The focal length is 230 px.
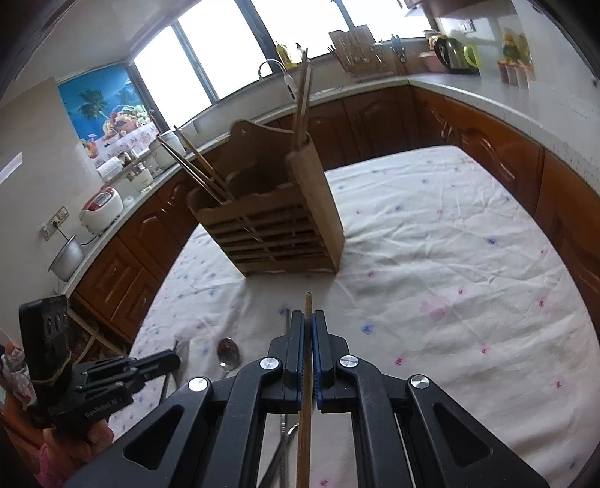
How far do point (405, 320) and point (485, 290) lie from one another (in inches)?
3.37

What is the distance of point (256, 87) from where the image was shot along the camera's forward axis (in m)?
1.37

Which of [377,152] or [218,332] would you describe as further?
[377,152]

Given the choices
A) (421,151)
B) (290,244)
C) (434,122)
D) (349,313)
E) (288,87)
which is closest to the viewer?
(349,313)

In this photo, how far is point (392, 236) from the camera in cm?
26.3

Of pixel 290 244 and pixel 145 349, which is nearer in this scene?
pixel 290 244

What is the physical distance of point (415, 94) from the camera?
0.78 meters

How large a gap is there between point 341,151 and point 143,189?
51.83 inches

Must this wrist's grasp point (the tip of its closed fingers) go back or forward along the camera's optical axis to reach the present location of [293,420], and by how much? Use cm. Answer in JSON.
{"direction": "forward", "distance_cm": 2.9}

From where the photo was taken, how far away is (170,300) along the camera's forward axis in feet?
1.18

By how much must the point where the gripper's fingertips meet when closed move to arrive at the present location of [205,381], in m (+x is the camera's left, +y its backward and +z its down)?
(0.035, 0.063, 0.006)

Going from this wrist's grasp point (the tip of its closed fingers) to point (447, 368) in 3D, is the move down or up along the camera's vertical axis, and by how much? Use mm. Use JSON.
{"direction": "down", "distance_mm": 50}

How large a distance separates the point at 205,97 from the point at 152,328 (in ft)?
6.94

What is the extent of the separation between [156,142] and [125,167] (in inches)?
12.61

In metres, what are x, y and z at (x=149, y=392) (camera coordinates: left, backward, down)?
(0.215, -0.226, 0.187)

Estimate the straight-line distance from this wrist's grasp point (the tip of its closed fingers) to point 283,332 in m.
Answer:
0.11

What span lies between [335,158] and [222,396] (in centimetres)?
128.3

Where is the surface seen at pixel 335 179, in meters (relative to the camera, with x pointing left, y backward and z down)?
(-0.059, -0.424, -0.151)

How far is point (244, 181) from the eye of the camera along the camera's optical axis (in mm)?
226

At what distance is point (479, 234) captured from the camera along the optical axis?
209 mm

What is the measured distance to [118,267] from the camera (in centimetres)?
85.7

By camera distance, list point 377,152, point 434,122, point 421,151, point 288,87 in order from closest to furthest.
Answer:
point 421,151
point 434,122
point 377,152
point 288,87

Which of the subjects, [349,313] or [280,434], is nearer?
[280,434]

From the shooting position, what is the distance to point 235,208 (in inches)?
9.06

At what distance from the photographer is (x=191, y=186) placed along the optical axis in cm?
136.5

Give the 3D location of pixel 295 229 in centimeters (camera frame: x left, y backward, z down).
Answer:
(0.9, -23.2, -2.8)

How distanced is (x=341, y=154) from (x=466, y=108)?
2.731 ft
